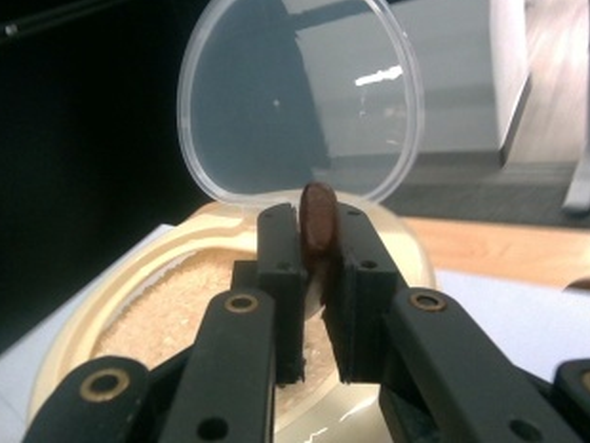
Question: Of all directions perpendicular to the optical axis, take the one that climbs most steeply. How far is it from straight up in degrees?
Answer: 28

